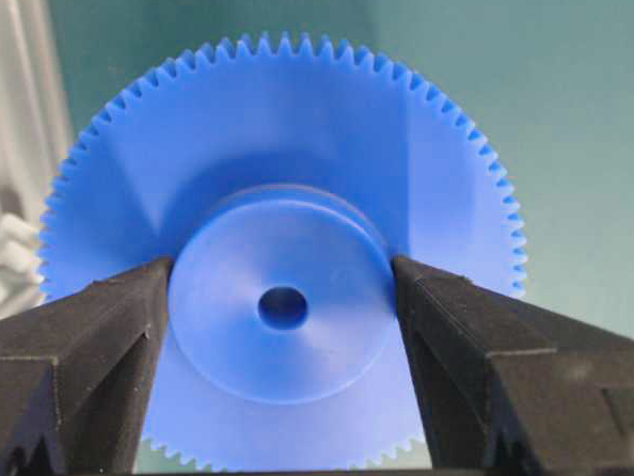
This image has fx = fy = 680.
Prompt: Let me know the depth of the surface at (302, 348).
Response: Roughly 6.6 inches

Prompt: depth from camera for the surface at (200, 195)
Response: Roughly 6.6 inches

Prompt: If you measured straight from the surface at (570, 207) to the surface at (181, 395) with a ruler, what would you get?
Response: Roughly 6.5 inches

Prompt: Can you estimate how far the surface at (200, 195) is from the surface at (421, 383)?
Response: Roughly 2.8 inches

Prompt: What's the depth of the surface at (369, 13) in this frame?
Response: Roughly 9.2 inches

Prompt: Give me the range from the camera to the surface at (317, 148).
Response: Roughly 6.6 inches

